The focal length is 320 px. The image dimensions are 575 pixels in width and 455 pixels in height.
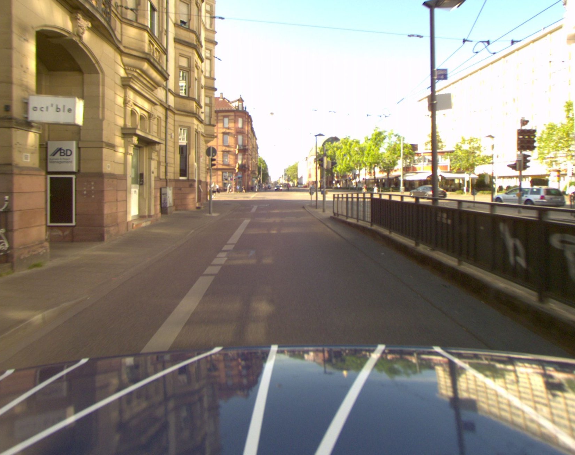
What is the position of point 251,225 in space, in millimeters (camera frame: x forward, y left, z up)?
(13105, 1497, 139)

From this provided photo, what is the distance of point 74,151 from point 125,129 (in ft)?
5.64

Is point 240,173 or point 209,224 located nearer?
point 209,224

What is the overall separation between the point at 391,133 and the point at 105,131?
63615 mm

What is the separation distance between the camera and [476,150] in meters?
53.9

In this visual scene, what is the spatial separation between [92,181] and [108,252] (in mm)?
1967

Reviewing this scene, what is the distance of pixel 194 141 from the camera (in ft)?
57.5

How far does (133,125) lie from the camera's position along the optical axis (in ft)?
33.2

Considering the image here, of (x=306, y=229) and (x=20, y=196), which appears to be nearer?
(x=20, y=196)

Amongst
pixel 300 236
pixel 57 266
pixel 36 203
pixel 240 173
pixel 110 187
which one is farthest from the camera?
pixel 240 173

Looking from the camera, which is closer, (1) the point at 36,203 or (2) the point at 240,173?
(1) the point at 36,203

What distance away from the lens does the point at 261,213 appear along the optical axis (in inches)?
710

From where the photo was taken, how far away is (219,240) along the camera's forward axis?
9836mm

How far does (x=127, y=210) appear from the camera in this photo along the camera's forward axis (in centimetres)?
956

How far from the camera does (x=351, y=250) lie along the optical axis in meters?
8.21

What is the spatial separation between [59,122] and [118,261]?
10.4 feet

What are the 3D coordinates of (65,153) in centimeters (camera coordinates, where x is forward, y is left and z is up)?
(793, 586, 193)

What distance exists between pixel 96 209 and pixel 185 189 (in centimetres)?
947

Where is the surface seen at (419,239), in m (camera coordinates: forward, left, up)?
(5.86, -2.37, -0.19)

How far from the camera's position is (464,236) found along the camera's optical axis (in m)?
4.44

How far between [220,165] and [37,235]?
59.3m

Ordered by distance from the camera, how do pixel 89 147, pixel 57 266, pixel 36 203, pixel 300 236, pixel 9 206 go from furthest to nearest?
pixel 300 236 → pixel 89 147 → pixel 57 266 → pixel 36 203 → pixel 9 206

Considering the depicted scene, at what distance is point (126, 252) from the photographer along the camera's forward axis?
7973 mm
